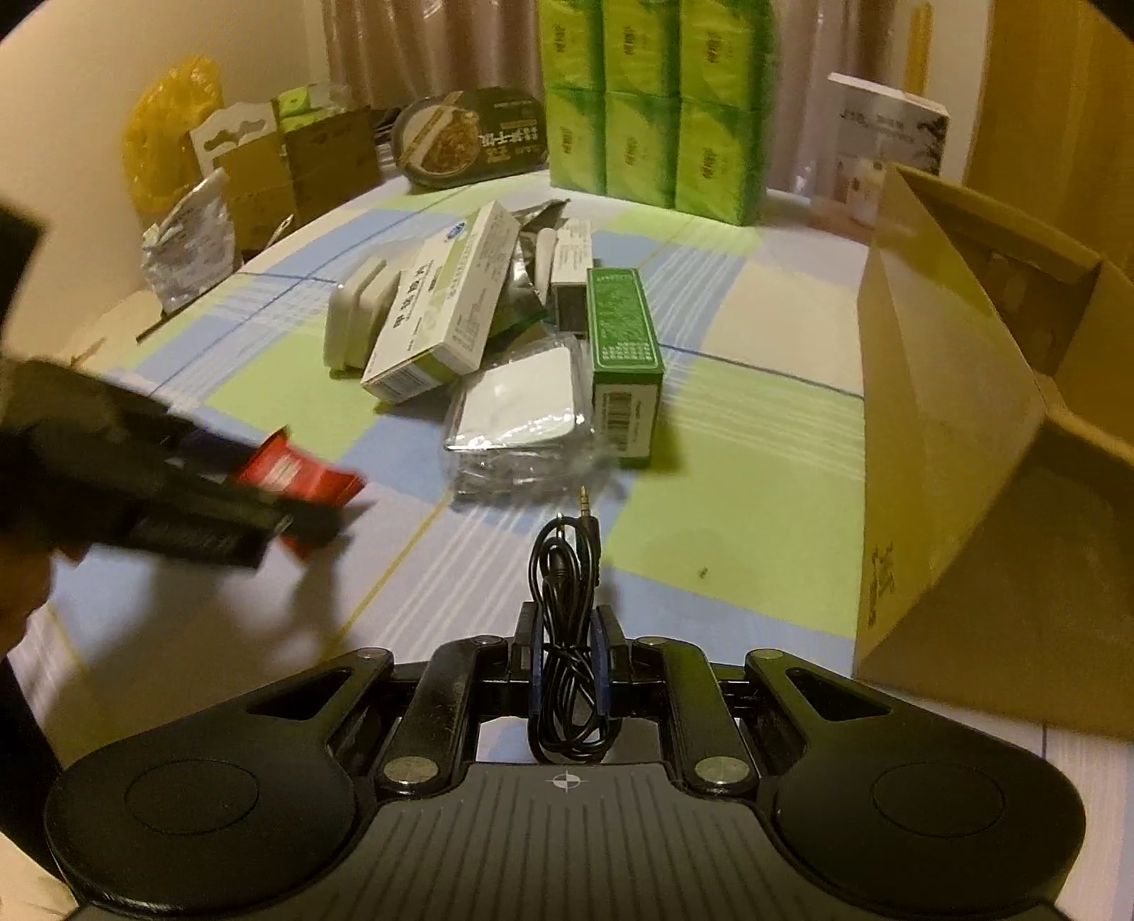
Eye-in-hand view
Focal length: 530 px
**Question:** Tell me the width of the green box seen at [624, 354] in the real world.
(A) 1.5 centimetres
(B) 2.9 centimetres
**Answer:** B

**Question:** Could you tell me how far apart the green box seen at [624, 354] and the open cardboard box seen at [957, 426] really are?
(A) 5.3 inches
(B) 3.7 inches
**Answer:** A

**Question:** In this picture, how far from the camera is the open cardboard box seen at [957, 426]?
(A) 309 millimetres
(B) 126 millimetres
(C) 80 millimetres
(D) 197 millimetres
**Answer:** B

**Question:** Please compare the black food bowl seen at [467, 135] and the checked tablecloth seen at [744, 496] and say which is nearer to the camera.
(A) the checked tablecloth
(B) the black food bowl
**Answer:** A

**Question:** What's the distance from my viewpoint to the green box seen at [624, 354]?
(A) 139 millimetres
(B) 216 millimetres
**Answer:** B

